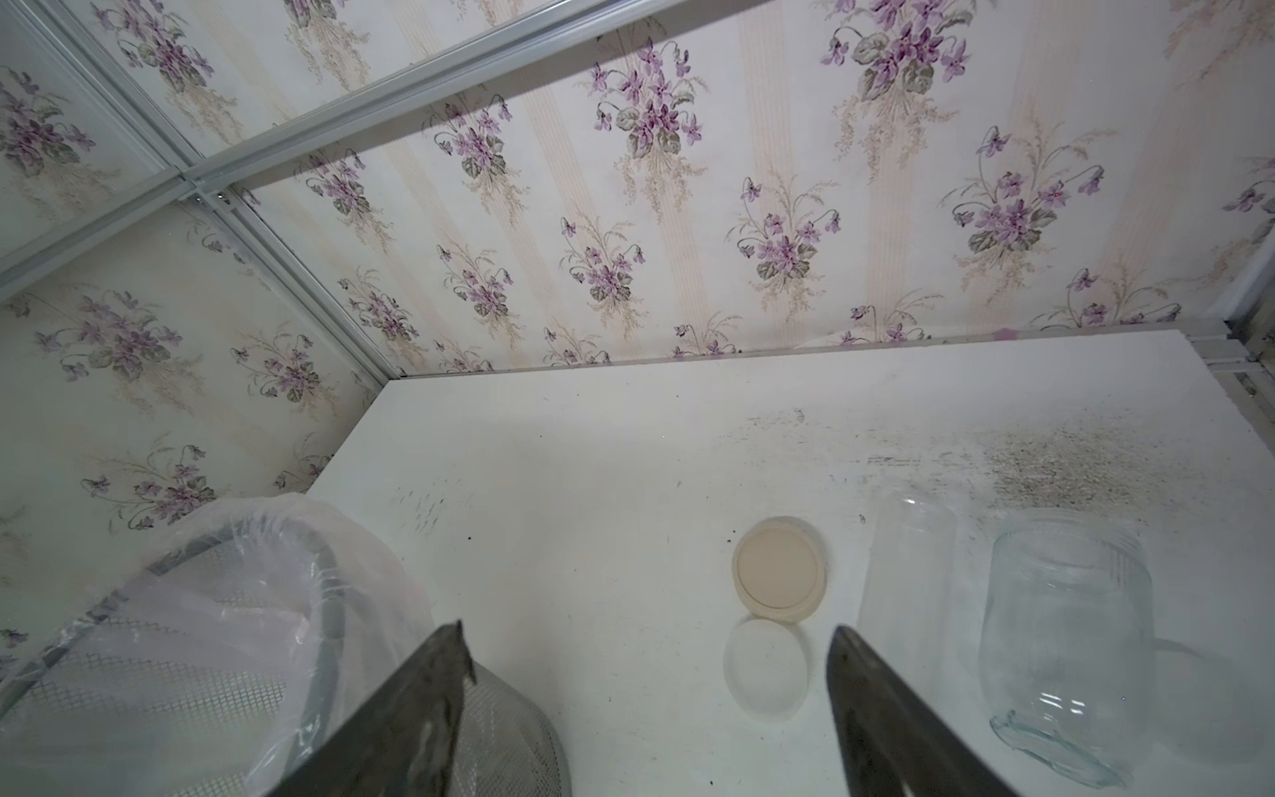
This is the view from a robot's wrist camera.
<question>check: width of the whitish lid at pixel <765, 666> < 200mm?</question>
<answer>Yes</answer>
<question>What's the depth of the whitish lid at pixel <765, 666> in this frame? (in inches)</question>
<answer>14.4in.</answer>
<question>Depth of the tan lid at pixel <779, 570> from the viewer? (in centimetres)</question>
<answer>40.4cm.</answer>
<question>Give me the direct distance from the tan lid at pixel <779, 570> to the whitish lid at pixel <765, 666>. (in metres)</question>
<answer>The distance is about 0.075m.</answer>
